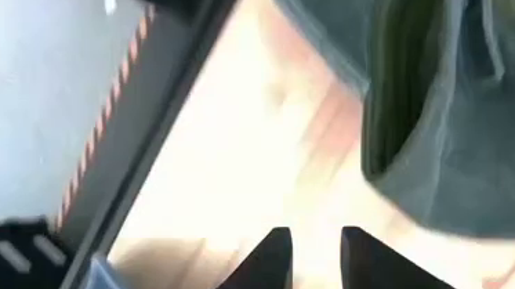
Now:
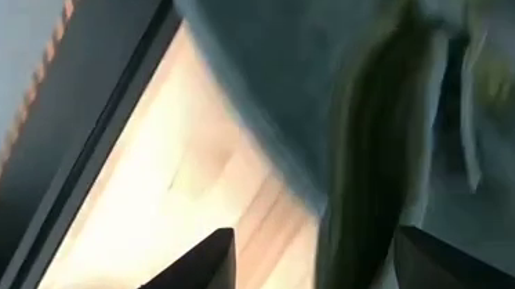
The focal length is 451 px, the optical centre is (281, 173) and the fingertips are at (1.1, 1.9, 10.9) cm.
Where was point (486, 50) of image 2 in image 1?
out of view
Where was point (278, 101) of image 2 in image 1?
[328, 14]
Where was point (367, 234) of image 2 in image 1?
[407, 95]
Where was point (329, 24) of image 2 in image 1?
out of view
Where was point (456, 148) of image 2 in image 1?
[480, 45]
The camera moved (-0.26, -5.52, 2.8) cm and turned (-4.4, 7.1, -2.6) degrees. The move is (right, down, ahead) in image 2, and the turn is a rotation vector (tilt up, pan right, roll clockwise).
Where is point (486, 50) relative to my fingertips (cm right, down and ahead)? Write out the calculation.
Same point in image 1: out of view, so can't triangulate
Depth by eye ≈ 15.3 cm
Right of the camera = (x - centre x) · depth / focal length = (486 - 281) · 15.3 / 451 = 7.0 cm
Down from the camera = (y - centre y) · depth / focal length = (50 - 173) · 15.3 / 451 = -4.2 cm
Offset = (right, down, depth) - fingertips = (7.0, -4.2, 15.3) - (1.1, 1.9, 10.9) = (5.9, -6.1, 4.4) cm
Would the fingertips close on that exact spot? no
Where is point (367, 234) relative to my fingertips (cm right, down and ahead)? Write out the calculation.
Same point in image 1: (407, 95)
Lens distortion: small
Corrected for the turn = (407, 95) rotated by (4.4, -7.1, 2.6) degrees = (354, 66)
Disparity in y = 66 - 234 = -168 px
Pixels from centre = 66 - 173 = -107 px
Depth = (focal length · move down - pixels from centre · move ahead) / disparity = (451 · (-5.52) - (-107) · 2.8) / (-168) = (-2489.52 - (-299.6)) / (-168) = -2189.92 / (-168) = 13.0 cm
Right of the camera = (x - centre x) · depth / focal length = (367 - 281) · 13.0 / 451 = 2.5 cm
Down from the camera = (y - centre y) · depth / focal length = (234 - 173) · 13.0 / 451 = 1.8 cm
Offset = (right, down, depth) - fingertips = (2.5, 1.8, 13.0) - (1.1, 1.9, 10.9) = (1.4, -0.1, 2.1) cm
Would the fingertips close on that exact spot? no
